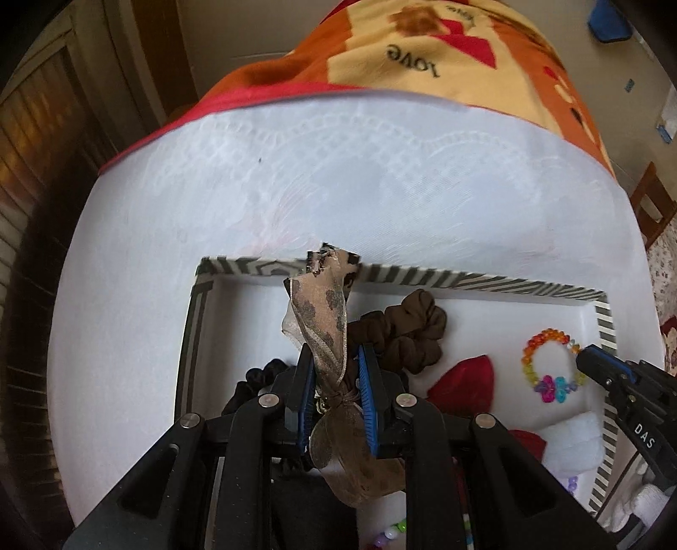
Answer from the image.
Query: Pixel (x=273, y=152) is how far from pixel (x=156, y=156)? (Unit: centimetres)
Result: approximately 10.5 centimetres
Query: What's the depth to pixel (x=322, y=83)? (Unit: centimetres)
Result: approximately 15.8 centimetres
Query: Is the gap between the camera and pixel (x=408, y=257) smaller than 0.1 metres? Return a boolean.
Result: false
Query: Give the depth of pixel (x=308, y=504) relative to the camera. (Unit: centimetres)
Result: approximately 9.5 centimetres
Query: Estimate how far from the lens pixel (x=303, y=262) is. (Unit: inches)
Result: approximately 5.2 inches
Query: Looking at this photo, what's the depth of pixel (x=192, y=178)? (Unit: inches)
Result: approximately 6.0 inches
